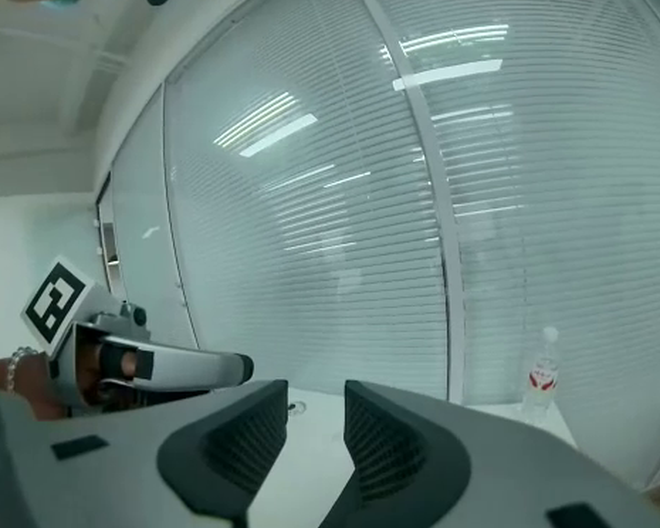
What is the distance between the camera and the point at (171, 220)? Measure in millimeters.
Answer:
Around 895 mm.
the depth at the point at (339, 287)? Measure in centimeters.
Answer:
Around 59.0 cm.
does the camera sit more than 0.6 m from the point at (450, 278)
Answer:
No.
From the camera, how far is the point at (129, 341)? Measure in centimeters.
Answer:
Around 9.3 cm.
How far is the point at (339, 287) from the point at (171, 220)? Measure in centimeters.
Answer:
Around 90.3 cm.
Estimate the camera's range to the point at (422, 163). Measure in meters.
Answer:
Around 0.470 m.
